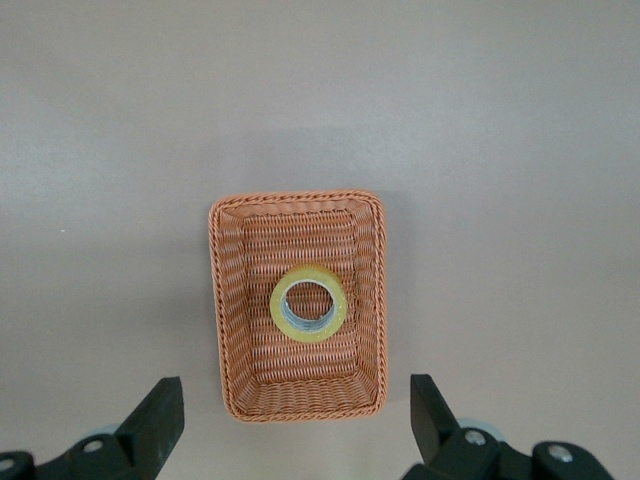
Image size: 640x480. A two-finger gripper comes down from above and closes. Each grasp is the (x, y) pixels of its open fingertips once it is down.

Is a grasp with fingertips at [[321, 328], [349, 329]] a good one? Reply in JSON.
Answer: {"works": false, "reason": "finger_hits_object"}

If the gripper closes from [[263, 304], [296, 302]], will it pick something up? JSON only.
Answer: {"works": true}

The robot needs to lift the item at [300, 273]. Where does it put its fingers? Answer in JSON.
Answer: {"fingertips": [[323, 302], [352, 305]]}

